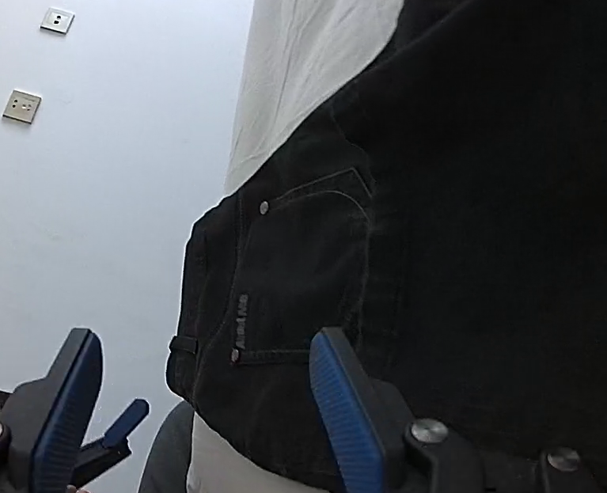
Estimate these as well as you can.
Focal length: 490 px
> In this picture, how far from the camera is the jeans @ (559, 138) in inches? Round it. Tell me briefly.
Close to 7 inches.
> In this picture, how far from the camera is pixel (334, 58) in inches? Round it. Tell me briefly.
Close to 15 inches.
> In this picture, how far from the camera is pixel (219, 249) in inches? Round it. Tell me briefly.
Close to 17 inches.
